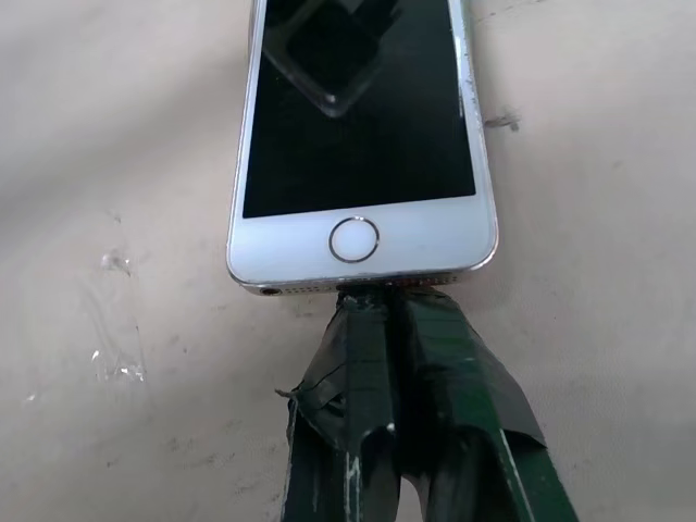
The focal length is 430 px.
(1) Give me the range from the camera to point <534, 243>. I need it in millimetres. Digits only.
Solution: 97
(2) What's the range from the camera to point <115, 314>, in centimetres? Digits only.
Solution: 11.3
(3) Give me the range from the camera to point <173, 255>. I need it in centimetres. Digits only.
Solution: 11.5
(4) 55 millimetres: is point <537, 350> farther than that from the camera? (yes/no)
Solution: Yes.
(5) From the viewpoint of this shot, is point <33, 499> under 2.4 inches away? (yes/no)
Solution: No.
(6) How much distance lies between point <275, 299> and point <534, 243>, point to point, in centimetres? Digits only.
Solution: 6.2
